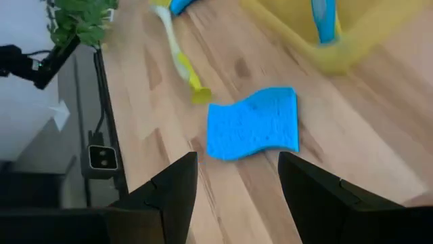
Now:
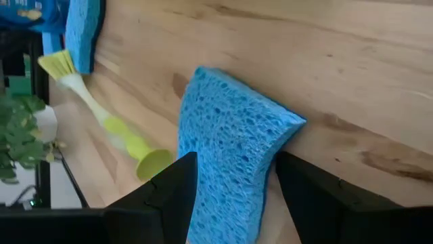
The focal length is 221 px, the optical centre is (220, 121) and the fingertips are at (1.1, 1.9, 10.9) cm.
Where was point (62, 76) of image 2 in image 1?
[159, 5]
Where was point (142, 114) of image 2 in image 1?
[204, 65]
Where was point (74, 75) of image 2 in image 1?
[166, 10]
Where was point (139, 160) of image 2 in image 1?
[195, 89]
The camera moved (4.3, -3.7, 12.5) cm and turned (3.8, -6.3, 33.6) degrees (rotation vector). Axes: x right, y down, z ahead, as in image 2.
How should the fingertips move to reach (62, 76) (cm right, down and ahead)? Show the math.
Same point in image 1: (159, 5)
Lens distortion: small
Without the rotation = (159, 5) rotated by (-3.8, 6.3, -33.6) degrees = (138, 69)
Shift in x = 138 - 62 = 76 px
Pixels from centre = 138 - 220 = -82 px
Depth = (focal length · move right - pixels from centre · move ahead) / shift = (221 · 4.3 - (-82) · 12.5) / 76 = (950.3 - (-1025)) / 76 = 1975.3 / 76 = 26.0 cm
Right of the camera ≈ -18.9 cm
Down from the camera ≈ -5.3 cm
Offset = (right, down, depth) - fingertips = (-18.9, -5.3, 26.0) - (1.1, 1.9, 10.9) = (-20.0, -7.2, 15.1) cm
Between the fingers? no
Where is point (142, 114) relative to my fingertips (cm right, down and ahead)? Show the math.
Same point in image 1: (204, 65)
Lens distortion: small
Without the rotation = (204, 65) rotated by (-3.8, 6.3, -33.6) degrees = (203, 91)
Shift in x = 203 - 142 = 61 px
Pixels from centre = 203 - 220 = -17 px
Depth = (focal length · move right - pixels from centre · move ahead) / shift = (221 · 4.3 - (-17) · 12.5) / 61 = (950.3 - (-212.5)) / 61 = 1162.8 / 61 = 19.1 cm
Right of the camera = (x - centre x) · depth / focal length = (142 - 220) · 19.1 / 221 = -6.7 cm
Down from the camera = (y - centre y) · depth / focal length = (114 - 121) · 19.1 / 221 = -0.6 cm
Offset = (right, down, depth) - fingertips = (-6.7, -0.6, 19.1) - (1.1, 1.9, 10.9) = (-7.8, -2.5, 8.2) cm
Between the fingers? no
